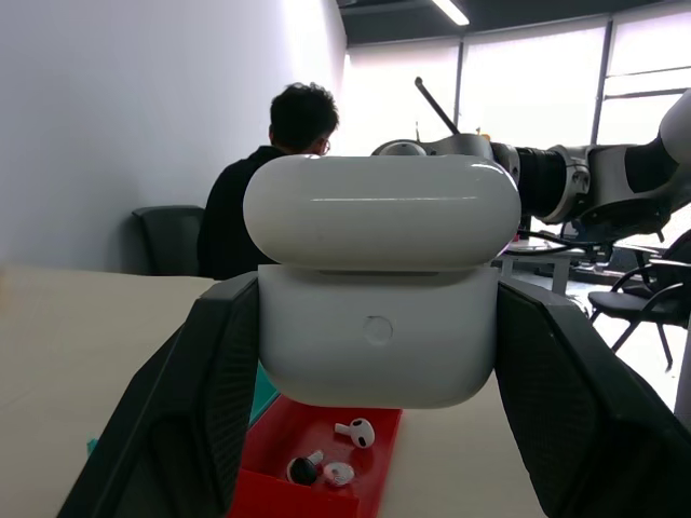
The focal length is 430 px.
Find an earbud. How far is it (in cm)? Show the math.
Location: (300, 472)
Edge pixels: (289, 461), (317, 470)
Size in pixels = √((317 − 289)² + (470 − 461)²) = 29 px
True size ≈ 1.9 cm
Distance = focal length × true size / size in pixels = 430 × 1.9 / 29 = 28.2 cm
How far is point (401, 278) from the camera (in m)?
0.087
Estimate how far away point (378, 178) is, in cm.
8.1
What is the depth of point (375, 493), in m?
0.254
